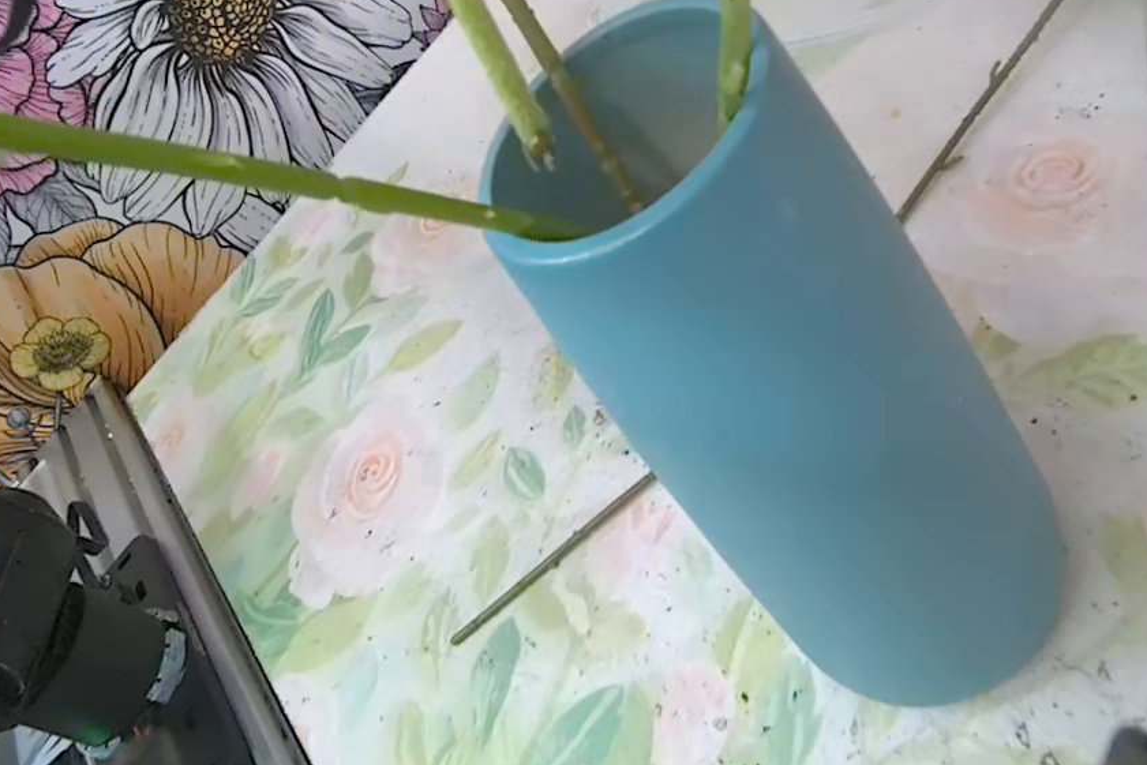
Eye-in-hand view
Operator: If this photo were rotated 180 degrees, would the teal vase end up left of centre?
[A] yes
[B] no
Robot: [A]
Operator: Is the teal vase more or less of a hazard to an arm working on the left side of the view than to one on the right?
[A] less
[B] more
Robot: [A]
